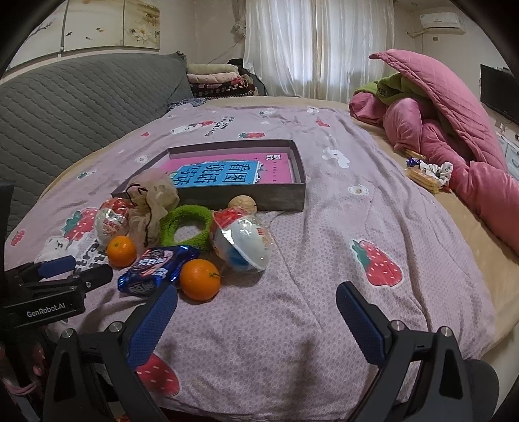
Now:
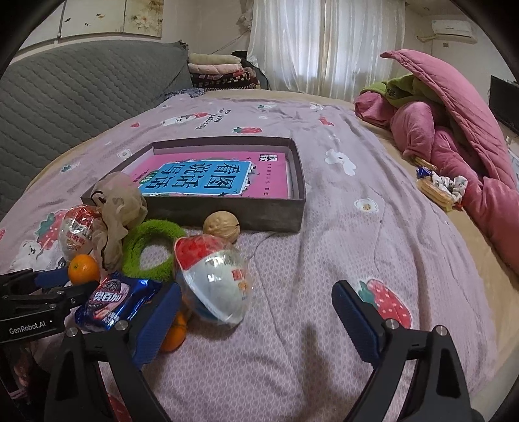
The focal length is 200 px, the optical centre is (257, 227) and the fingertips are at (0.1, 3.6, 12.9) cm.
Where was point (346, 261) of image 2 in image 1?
[342, 227]
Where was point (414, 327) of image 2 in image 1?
[406, 280]
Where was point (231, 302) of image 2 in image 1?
[257, 250]
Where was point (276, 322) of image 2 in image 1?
[290, 271]
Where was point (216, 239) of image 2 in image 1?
[243, 209]
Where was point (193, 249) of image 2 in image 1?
[227, 215]
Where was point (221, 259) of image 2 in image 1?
[248, 221]
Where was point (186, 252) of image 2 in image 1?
[222, 217]
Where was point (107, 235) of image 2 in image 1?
[150, 215]
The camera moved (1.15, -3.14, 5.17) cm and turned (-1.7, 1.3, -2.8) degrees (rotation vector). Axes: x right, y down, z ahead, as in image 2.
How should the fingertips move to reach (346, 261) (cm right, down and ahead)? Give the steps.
Match in image 1: (342, 227)
Lens distortion: small
Corrected for the turn = (342, 227) rotated by (1.7, -1.3, 2.8) degrees = (337, 225)
Shift in y = 225 − 261 = -36 px
Pixels from centre = 225 − 227 = -2 px
Depth = (focal length × move down − pixels from centre × move ahead) / shift = (200 × (-3.14) − (-2) × 5.17) / (-36) = (-628 − (-10.34)) / (-36) = -617.66 / (-36) = 17.2 cm
Right of the camera ≈ 8.3 cm
Down from the camera ≈ 3.2 cm
Offset = (right, down, depth) − fingertips = (8.3, 3.2, 17.2) − (0.1, 3.6, 12.9) = (8.2, -0.4, 4.3) cm
Between the fingers? no
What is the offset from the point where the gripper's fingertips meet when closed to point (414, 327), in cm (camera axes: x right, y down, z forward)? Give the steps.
Match in image 1: (406, 280)
Lens distortion: too large to triangulate
Estimated depth ≈ 12.2 cm
Right of the camera ≈ 14.4 cm
Down from the camera ≈ 9.1 cm
Offset = (right, down, depth) − fingertips = (14.4, 9.1, 12.2) − (0.1, 3.6, 12.9) = (14.3, 5.5, -0.7) cm
Between the fingers? no
